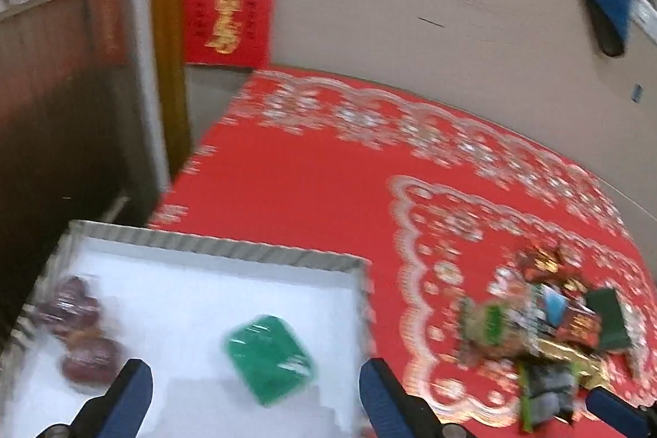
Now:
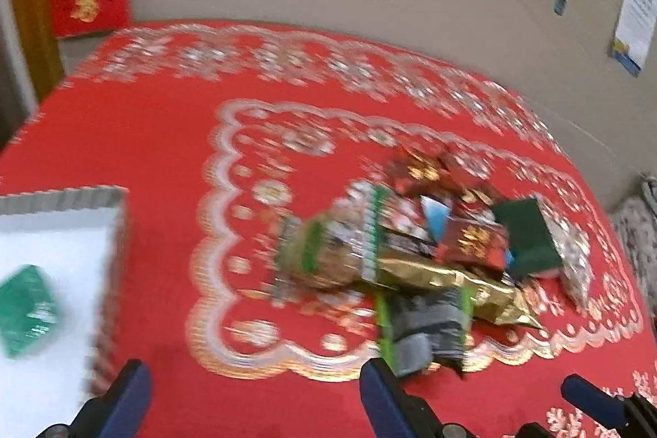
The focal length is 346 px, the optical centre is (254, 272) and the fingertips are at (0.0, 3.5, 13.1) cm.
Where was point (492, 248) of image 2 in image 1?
[591, 332]
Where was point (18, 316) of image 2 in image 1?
[266, 365]
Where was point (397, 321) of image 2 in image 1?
[534, 383]
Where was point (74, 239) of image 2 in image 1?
[306, 294]
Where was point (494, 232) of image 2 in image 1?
[594, 320]
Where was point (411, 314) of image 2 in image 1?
[545, 379]
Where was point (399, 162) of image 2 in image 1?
[527, 253]
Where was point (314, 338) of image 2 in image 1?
[485, 394]
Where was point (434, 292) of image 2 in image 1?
[558, 363]
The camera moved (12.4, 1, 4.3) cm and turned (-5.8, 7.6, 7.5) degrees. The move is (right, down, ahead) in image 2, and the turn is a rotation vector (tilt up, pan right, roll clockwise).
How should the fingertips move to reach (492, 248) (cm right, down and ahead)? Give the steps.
Match in image 1: (591, 332)
Lens distortion: too large to triangulate
Depth by eye ≈ 20.6 cm
Right of the camera ≈ 17.2 cm
Down from the camera ≈ -1.7 cm
From the fingertips = (right, down, depth) − fingertips = (17.2, -1.7, 20.6) − (0.0, 3.5, 13.1) = (17.2, -5.2, 7.5) cm
Would closing now pinch that exact spot? no
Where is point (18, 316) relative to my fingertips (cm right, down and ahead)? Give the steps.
Match in image 1: (266, 365)
Lens distortion: too large to triangulate
Depth by eye ≈ 16.6 cm
Right of the camera ≈ -13.8 cm
Down from the camera ≈ 2.5 cm
From the fingertips = (right, down, depth) − fingertips = (-13.8, 2.5, 16.6) − (0.0, 3.5, 13.1) = (-13.8, -1.0, 3.5) cm
Would closing now pinch that exact spot? no
